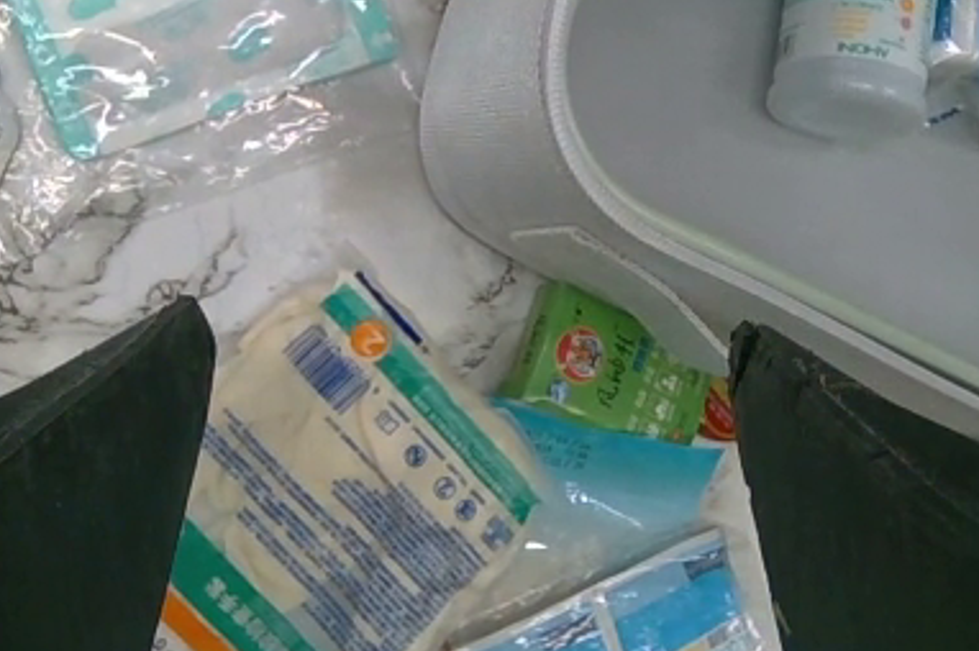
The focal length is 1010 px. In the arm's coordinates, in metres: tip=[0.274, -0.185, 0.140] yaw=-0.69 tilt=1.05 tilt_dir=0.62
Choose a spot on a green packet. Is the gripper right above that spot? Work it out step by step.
Green packet: pixel (588, 365)
Spot straight below the gripper: (283, 348)
Offset right in the image ~ 0.083 m
Offset up in the image ~ -0.004 m
Image right, in the arm's axes = (cos(yaw), sin(yaw)) = (cos(-0.69), sin(-0.69)) = (0.771, -0.637)
Image up, in the arm's axes = (-sin(yaw), cos(yaw)) = (0.637, 0.771)
Move = offset right * image right + offset up * image up = 0.083 * (0.771, -0.637) + (-0.004) * (0.637, 0.771) = (0.061, -0.056) m
Target = tip + move = (0.274, -0.185) + (0.061, -0.056) = (0.335, -0.241) m
Length of the move = sqrt(0.061**2 + (-0.056)**2) = 0.083 m
Lined up (within 0.02 m)? 0.083 >= 0.02, so no
